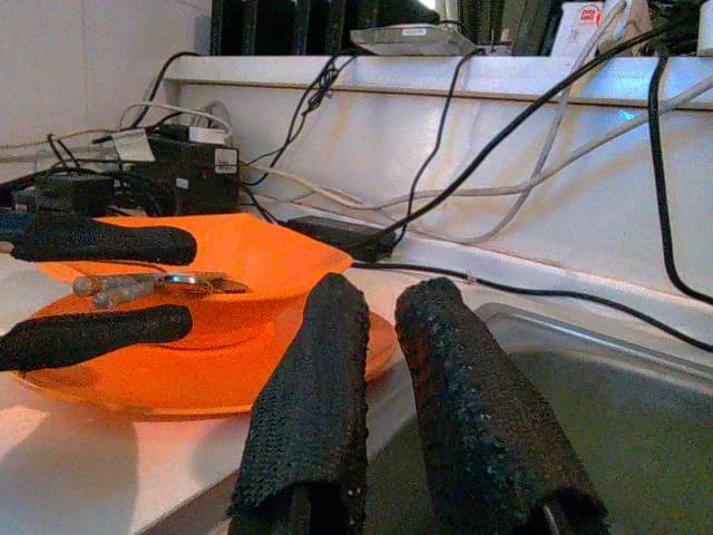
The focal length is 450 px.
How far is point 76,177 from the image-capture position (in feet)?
1.552

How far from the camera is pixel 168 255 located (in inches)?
7.02

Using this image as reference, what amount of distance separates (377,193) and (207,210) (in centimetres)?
24.6

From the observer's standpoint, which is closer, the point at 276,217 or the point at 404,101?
the point at 404,101

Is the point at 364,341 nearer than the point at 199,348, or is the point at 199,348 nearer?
the point at 364,341

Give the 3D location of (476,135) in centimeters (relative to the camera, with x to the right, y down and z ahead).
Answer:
(13.5, -13.9, 49.2)

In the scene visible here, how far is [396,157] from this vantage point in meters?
0.556

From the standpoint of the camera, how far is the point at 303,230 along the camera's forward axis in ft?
1.859

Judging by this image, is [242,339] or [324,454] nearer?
[324,454]

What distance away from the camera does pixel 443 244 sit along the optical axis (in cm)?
52.7

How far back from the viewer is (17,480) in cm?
18.2

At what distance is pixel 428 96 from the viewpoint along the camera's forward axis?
0.520 metres

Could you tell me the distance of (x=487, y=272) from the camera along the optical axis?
495 mm

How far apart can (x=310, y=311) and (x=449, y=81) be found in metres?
0.461

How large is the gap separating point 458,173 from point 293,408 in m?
0.479

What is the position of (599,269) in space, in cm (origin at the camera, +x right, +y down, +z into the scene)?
(24.8, 0.8, 44.7)

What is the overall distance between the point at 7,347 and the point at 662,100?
46.3cm
